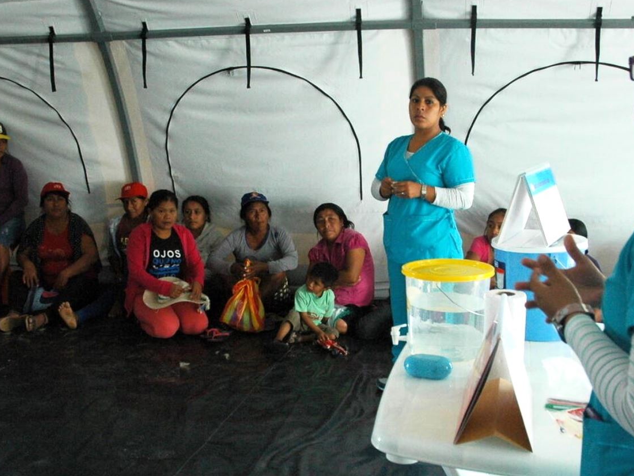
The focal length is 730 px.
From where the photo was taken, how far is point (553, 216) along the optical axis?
2.34 m

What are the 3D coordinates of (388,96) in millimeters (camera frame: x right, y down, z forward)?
(488, -975, 5101)

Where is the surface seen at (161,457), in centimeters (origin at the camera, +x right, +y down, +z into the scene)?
(-67, 95, 306)

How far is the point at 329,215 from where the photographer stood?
197 inches

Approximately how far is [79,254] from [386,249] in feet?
9.79

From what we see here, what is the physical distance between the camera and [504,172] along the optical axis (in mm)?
5110

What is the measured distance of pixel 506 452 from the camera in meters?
1.40

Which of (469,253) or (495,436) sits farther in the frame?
(469,253)

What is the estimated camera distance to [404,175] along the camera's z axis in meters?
3.54

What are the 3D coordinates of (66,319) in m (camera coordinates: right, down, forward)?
(-1.80, 0.58, 5.08)

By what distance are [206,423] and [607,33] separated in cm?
335

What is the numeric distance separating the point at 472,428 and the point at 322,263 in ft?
11.0

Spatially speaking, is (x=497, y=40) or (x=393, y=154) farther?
(x=497, y=40)

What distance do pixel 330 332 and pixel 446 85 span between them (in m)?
1.81

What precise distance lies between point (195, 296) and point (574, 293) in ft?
12.8

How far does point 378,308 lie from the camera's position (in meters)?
4.85

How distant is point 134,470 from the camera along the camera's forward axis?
294 centimetres

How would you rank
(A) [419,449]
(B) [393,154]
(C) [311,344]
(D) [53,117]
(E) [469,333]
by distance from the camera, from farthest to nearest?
(D) [53,117], (C) [311,344], (B) [393,154], (E) [469,333], (A) [419,449]

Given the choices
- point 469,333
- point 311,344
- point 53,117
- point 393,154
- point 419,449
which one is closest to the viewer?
point 419,449

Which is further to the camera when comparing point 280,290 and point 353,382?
point 280,290

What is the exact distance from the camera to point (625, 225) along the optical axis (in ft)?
16.5

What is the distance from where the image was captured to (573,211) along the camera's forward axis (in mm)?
5058

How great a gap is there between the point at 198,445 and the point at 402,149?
1691 mm
